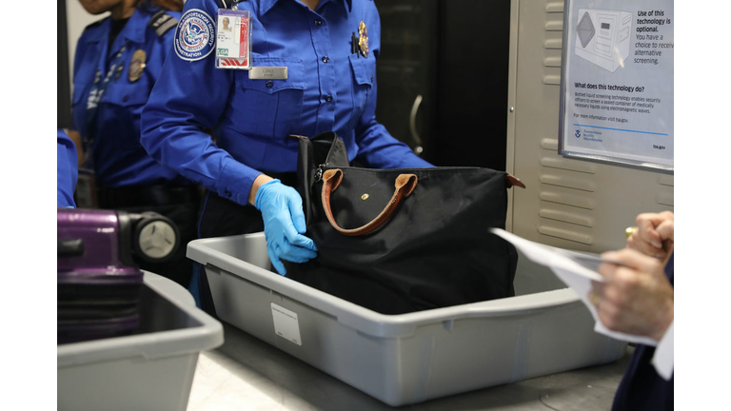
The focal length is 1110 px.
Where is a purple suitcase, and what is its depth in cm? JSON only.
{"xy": [101, 271], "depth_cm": 157.2}
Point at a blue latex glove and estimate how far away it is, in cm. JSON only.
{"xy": [284, 225], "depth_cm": 215.1}
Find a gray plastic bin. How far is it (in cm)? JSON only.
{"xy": [412, 336], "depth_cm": 180.5}
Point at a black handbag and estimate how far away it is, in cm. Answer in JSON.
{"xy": [402, 231], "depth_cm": 200.0}
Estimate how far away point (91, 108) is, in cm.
313.8
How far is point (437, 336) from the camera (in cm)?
182.9
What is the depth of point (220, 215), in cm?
243.9
